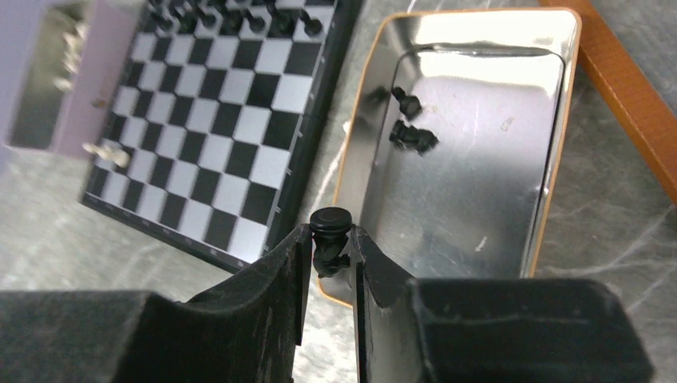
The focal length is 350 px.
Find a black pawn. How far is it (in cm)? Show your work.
Pixel: (409, 104)
Opposite edges: (400, 87), (415, 117)
Span in pixels = √((415 − 400)² + (117 − 87)²) = 34 px
Physical span ≈ 2.5 cm
Depth = focal length × physical span / span in pixels = 350 × 2.5 / 34 = 25.7 cm
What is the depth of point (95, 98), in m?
0.399
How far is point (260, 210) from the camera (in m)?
0.285
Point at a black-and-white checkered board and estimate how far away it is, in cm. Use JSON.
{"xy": [219, 108], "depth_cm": 32.4}
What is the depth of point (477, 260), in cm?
22.5
